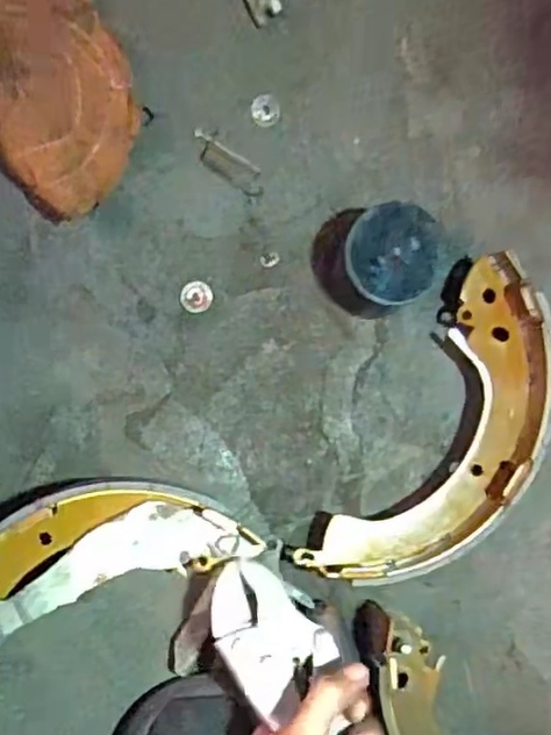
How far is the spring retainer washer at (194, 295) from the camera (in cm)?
47.8
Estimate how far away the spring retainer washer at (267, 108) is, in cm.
47.5
